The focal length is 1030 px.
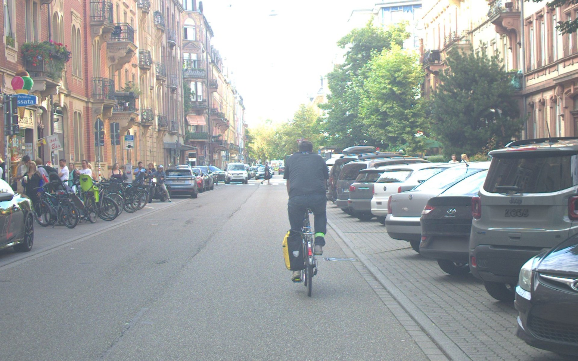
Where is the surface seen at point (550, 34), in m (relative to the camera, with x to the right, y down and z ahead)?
(11.57, -6.22, 45.26)

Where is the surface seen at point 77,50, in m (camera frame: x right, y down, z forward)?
(-7.53, -4.50, 37.09)

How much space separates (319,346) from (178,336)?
132cm

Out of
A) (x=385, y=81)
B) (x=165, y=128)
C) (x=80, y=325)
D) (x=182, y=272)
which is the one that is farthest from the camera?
(x=165, y=128)

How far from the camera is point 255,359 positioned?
26.4 ft

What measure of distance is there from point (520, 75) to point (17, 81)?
23361 mm

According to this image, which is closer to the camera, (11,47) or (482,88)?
(11,47)

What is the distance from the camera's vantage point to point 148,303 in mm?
11463

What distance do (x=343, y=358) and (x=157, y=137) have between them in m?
59.1

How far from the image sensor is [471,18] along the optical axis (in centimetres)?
6295

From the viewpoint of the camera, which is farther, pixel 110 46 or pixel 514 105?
pixel 110 46

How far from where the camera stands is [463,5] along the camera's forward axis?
207ft

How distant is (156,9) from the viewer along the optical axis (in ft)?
212

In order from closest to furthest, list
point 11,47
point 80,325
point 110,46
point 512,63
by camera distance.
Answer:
point 80,325, point 11,47, point 110,46, point 512,63

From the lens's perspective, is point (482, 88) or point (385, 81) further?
point (385, 81)

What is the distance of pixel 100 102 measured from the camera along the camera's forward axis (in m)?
46.3

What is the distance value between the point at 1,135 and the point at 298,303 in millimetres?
20902

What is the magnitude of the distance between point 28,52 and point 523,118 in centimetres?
2360

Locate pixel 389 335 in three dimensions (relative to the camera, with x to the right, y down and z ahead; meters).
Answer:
(0.93, 1.43, 9.36)

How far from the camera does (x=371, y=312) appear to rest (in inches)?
425

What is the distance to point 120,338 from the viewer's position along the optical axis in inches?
361

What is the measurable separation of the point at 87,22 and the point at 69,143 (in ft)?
32.0

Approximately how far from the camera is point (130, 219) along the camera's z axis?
28.7 meters
